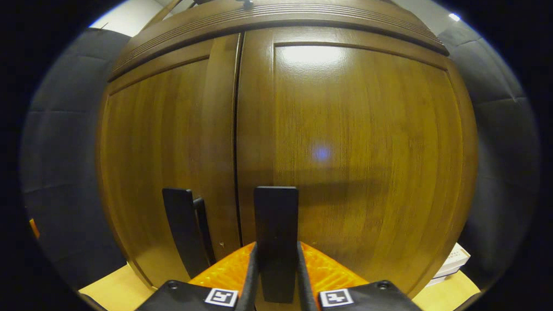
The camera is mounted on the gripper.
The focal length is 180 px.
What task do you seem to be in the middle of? I seem to be reaching for a black handle to open a door.
Does the wooden shoe cabinet near (354, 133) sit beyond the 8.9 cm mark from the camera? yes
Please tell me the depth of pixel (245, 110) as seen from the camera. In cm, please. Digits only. 13.9
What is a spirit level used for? It's used to check whether a surface is perfectly horizontal or vertical.
If you stretched a string from the wooden shoe cabinet near (354, 133) straight to pixel (308, 251), how long would it be, in cm? Digits only. 10.8
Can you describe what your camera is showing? A wrist or gripper camera faces a brown wooden cabinet with two doors and black handles, with orange gripper fingers at the bottom and dark padded-looking surfaces on either side.
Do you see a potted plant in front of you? No, there isn't one.
